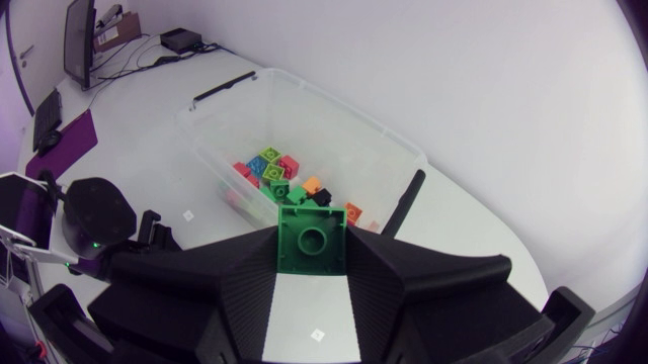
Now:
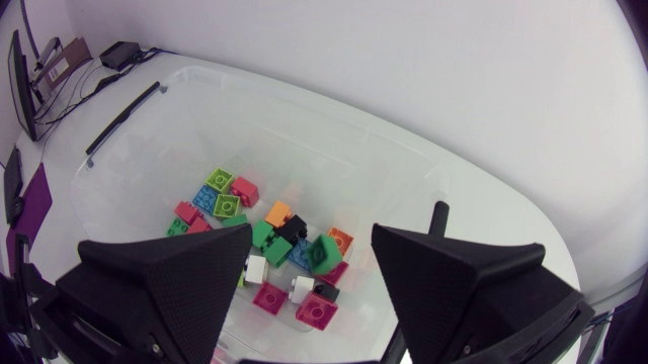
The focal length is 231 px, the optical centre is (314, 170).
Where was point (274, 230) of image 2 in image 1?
[307, 194]
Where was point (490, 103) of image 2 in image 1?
[481, 139]
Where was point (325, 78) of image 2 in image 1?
[358, 102]
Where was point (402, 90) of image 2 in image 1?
[415, 121]
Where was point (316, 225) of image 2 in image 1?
[337, 199]
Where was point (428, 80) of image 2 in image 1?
[435, 116]
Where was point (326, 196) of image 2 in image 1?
[350, 174]
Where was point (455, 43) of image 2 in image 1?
[458, 90]
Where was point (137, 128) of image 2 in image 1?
[232, 97]
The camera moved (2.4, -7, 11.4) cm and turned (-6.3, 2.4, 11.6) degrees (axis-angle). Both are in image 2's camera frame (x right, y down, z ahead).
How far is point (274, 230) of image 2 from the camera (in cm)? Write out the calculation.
In image 1: (307, 194)
Lens distortion: small
Corrected for the turn = (307, 194) rotated by (6.3, -2.4, -11.6) degrees = (300, 171)
Parallax in y = 171 − 230 = -59 px
Pixels from centre = 171 − 170 = 1 px
Depth = (focal length × move down − pixels from centre × move ahead) / parallax = (231 × (-7) − 1 × 11.4) / (-59) = (-1617 − 11.4) / (-59) = -1628.4 / (-59) = 27.6 cm
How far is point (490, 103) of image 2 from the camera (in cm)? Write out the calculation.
In image 1: (481, 139)
Lens distortion: too large to triangulate
Depth by eye ≈ 30.3 cm
